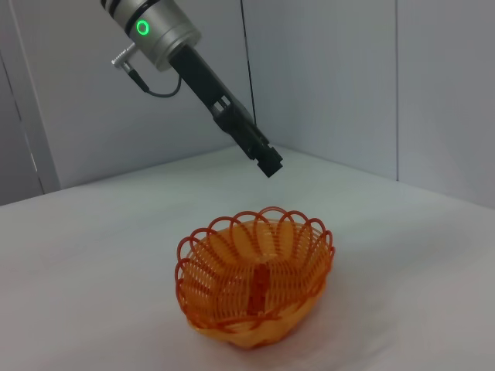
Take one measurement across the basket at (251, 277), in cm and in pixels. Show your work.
True span ≈ 12.5 cm
Edge pixels: (176, 292), (331, 265)
Apparent span = √((331 - 176)² + (292 - 265)²) = 157 px
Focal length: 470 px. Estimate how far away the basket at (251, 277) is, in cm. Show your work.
Depth = focal length × true span / apparent span = 470 × 12.5 / 157 = 37.4 cm
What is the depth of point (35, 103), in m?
0.756
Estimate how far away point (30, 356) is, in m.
0.373
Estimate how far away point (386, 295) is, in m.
0.392
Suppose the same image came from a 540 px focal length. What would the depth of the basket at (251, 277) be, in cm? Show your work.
Depth = focal length × true span / apparent span = 540 × 12.5 / 157 = 43.0 cm
